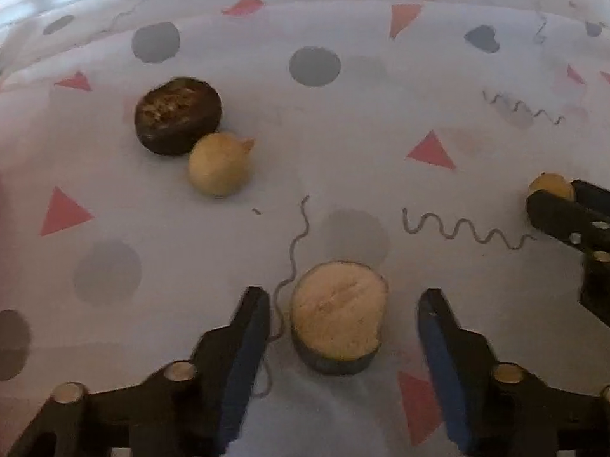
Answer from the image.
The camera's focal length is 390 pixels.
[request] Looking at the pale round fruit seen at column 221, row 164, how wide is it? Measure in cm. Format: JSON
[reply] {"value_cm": 2.7}
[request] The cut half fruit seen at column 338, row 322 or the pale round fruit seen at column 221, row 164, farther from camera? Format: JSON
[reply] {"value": "pale round fruit"}
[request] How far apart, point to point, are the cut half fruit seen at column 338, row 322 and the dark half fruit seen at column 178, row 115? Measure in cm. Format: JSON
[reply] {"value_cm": 11.6}
